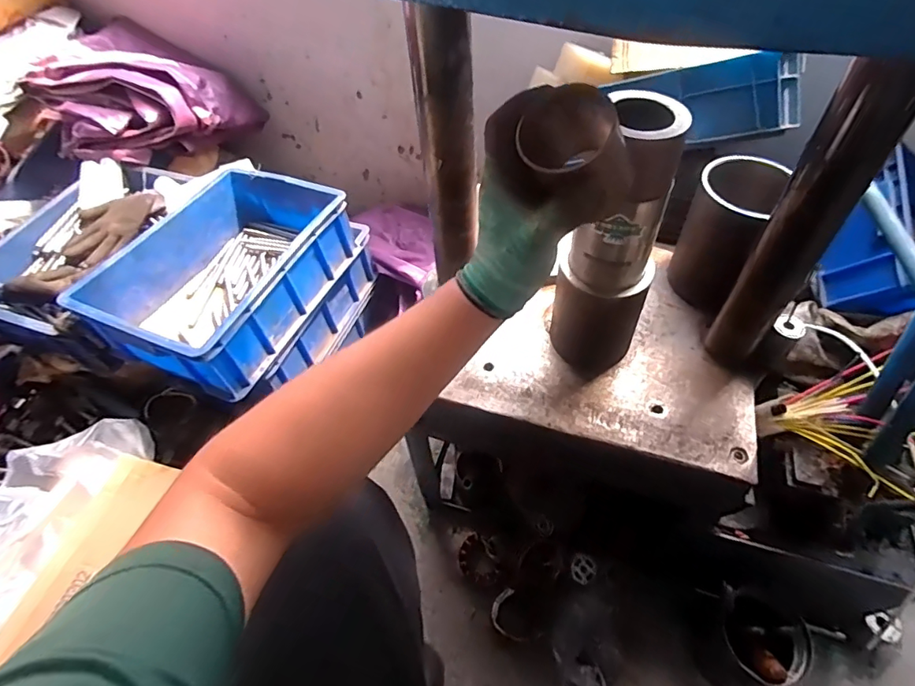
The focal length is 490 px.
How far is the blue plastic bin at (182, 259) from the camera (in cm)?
90.9
